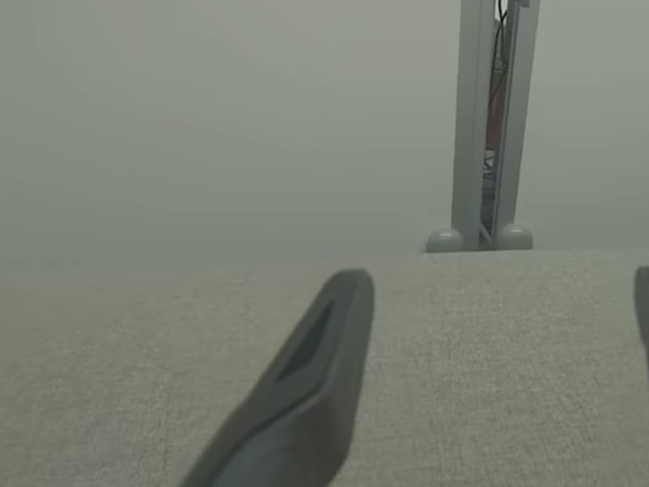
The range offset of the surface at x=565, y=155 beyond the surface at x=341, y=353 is 22.0 in.
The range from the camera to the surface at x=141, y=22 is 23.8 in.
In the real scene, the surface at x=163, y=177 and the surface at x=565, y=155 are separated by 15.2 in, point to point.
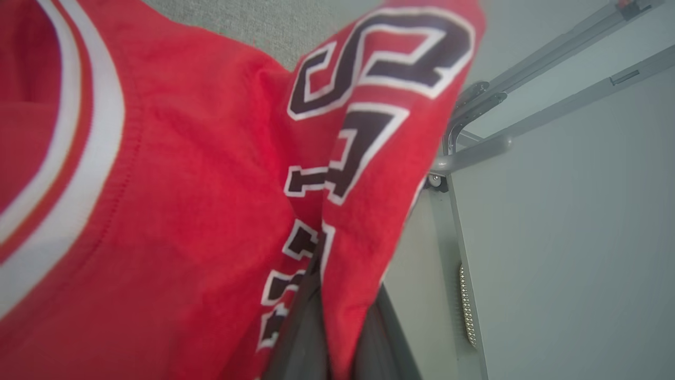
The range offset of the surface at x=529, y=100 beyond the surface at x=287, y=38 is 16.3 in.
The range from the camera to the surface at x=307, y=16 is 7.9 in.
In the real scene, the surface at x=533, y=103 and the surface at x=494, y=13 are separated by 8.7 in, point to point.
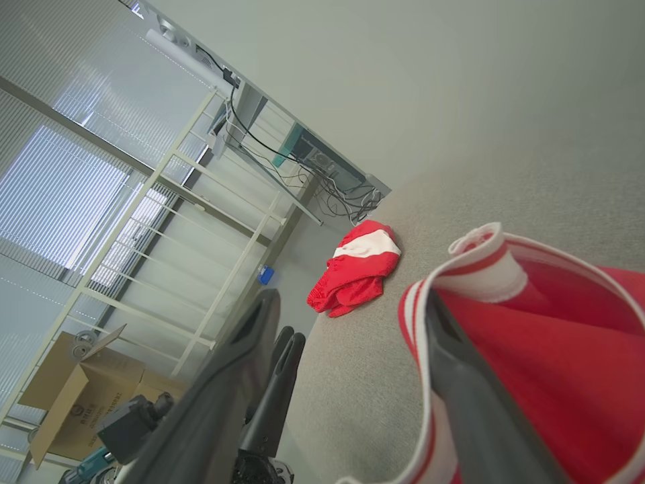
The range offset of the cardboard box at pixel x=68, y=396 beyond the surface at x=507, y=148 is 54.3 in.
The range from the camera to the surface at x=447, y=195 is 17.9 in.
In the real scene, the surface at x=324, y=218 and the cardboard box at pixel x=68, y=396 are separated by 66.6 in, point to point.
